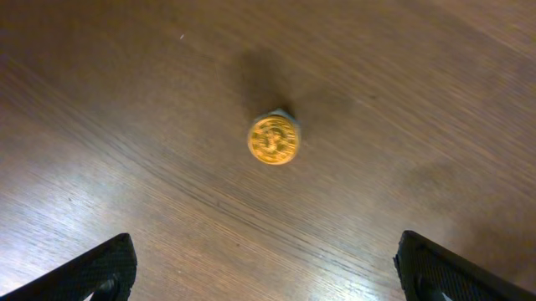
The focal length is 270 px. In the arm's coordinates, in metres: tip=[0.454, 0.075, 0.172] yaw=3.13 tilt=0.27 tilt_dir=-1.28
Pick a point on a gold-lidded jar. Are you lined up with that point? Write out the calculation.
Gold-lidded jar: pixel (274, 137)
Going straight down, the gripper lands at: (281, 159)
Gap right in the image ≈ -0.006 m
Gap up in the image ≈ 0.019 m
Image right, in the arm's axes = (cos(yaw), sin(yaw)) = (cos(3.13), sin(3.13)) = (-1.000, 0.012)
Image up, in the arm's axes = (-sin(yaw), cos(yaw)) = (-0.012, -1.000)
Move = gap right × image right + gap up × image up = -0.006 × (-1.000, 0.012) + 0.019 × (-0.012, -1.000) = (0.006, -0.019) m
Target = tip + move = (0.454, 0.075) + (0.006, -0.019) = (0.460, 0.056) m
Distance to move = √(0.006² + (-0.019)²) = 0.01992 m
Lined up (within 0.02 m)? 0.01992 < 0.02, so yes
